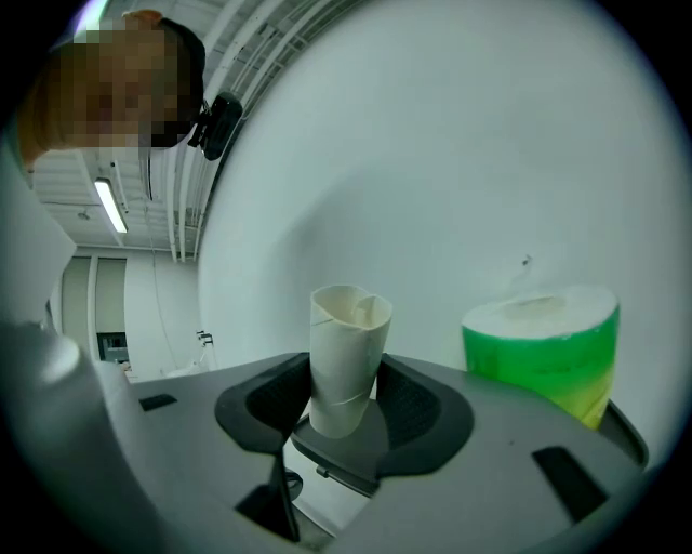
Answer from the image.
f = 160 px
(1) Given 0.07m, is point 437,168 nearer the camera than that?
Solution: no
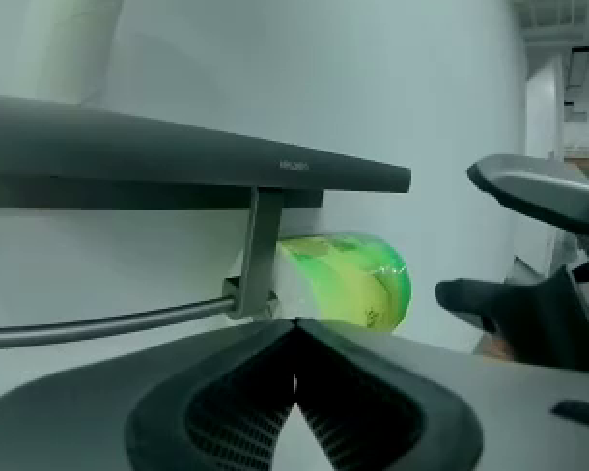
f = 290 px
(2) Given 0.36m, is the green-wrapped roll at 344,278 nearer the camera than that?
Solution: yes
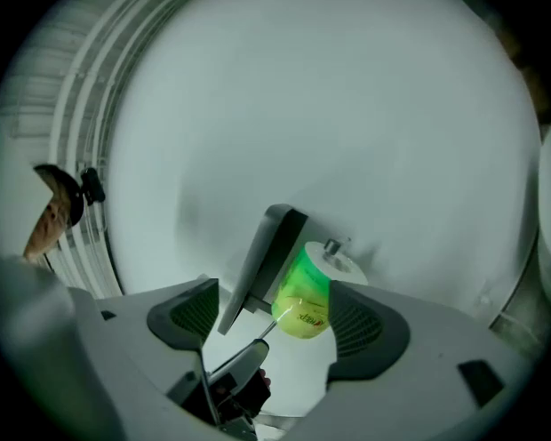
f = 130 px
(3) Given 0.2m, is the green roll at 304,296 nearer the camera than that?
Solution: yes
